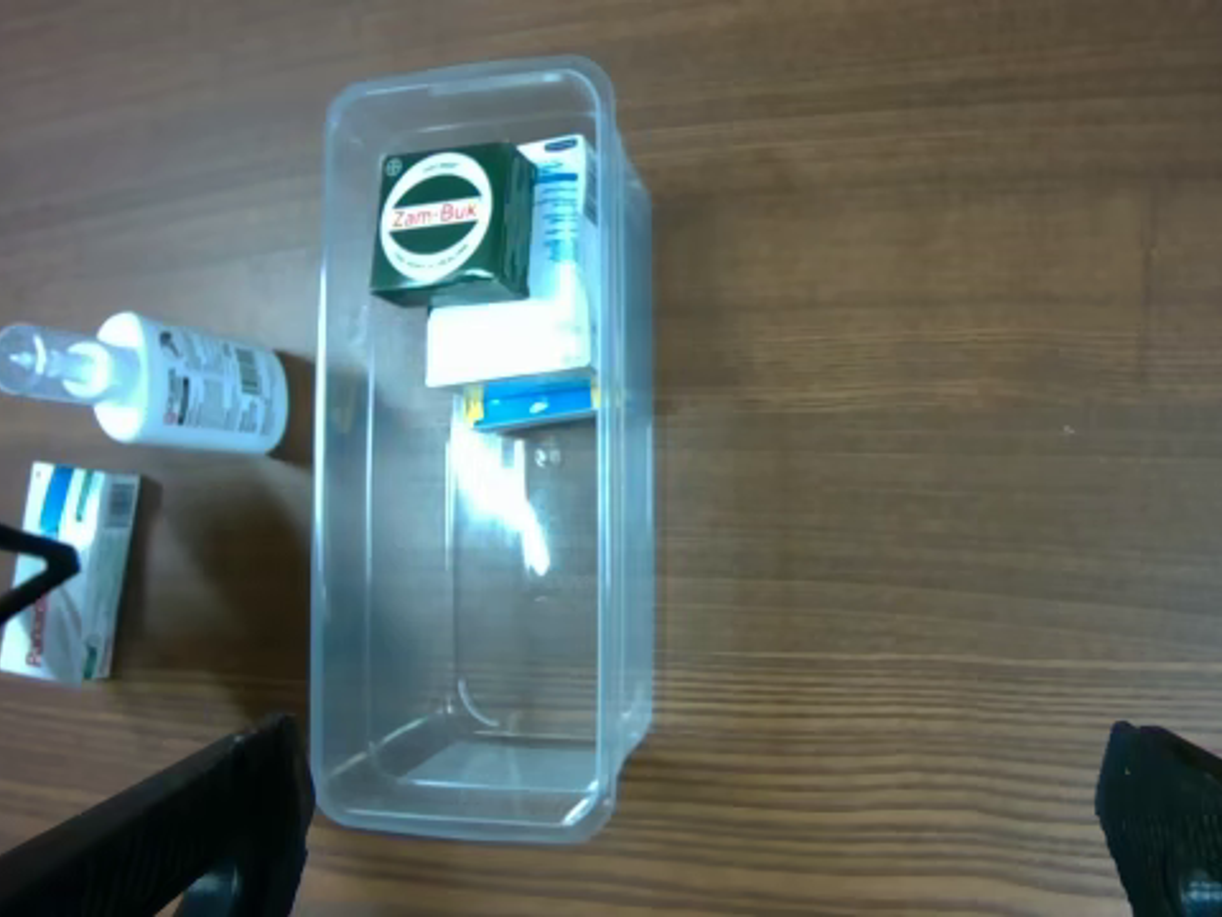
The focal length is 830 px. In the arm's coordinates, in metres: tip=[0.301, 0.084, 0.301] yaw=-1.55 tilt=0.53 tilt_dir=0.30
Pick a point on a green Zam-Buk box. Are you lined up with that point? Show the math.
Green Zam-Buk box: pixel (459, 192)
Spot straight below the gripper: (828, 580)
Offset right in the picture ≈ -0.149 m
Offset up in the picture ≈ 0.163 m
Picture right, in the arm's axes = (cos(yaw), sin(yaw)) = (cos(-1.55), sin(-1.55)) = (0.021, -1.000)
Picture up, in the arm's axes = (-sin(yaw), cos(yaw)) = (1.000, 0.021)
Move = offset right × picture right + offset up × picture up = -0.149 × (0.021, -1.000) + 0.163 × (1.000, 0.021) = (0.160, 0.152) m
New position = tip + move = (0.301, 0.084) + (0.160, 0.152) = (0.461, 0.236) m
Distance to move = √(0.160² + 0.152²) = 0.221 m
Lined up (within 0.02 m)? 0.221 ≥ 0.02, so no
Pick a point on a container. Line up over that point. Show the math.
Container: pixel (482, 653)
Spot straight below the gripper: (828, 580)
Offset right in the picture ≈ -0.181 m
Offset up in the picture ≈ -0.043 m
Picture right, in the arm's axes = (cos(yaw), sin(yaw)) = (cos(-1.55), sin(-1.55)) = (0.021, -1.000)
Picture up, in the arm's axes = (-sin(yaw), cos(yaw)) = (1.000, 0.021)
Move = offset right × picture right + offset up × picture up = -0.181 × (0.021, -1.000) + (-0.043) × (1.000, 0.021) = (-0.047, 0.180) m
New position = tip + move = (0.301, 0.084) + (-0.047, 0.180) = (0.254, 0.264) m
Distance to move = √((-0.047)² + 0.180²) = 0.186 m
Lined up before the move (within 0.02 m)? 0.186 ≥ 0.02, so no
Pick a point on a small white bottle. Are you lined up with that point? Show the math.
Small white bottle: pixel (182, 385)
Spot straight below the gripper: (828, 580)
Offset right in the picture ≈ -0.303 m
Offset up in the picture ≈ 0.089 m
Picture right, in the arm's axes = (cos(yaw), sin(yaw)) = (cos(-1.55), sin(-1.55)) = (0.021, -1.000)
Picture up, in the arm's axes = (-sin(yaw), cos(yaw)) = (1.000, 0.021)
Move = offset right × picture right + offset up × picture up = -0.303 × (0.021, -1.000) + 0.089 × (1.000, 0.021) = (0.083, 0.305) m
New position = tip + move = (0.301, 0.084) + (0.083, 0.305) = (0.384, 0.389) m
Distance to move = √(0.083² + 0.305²) = 0.316 m
Lined up (within 0.02 m)? 0.316 ≥ 0.02, so no
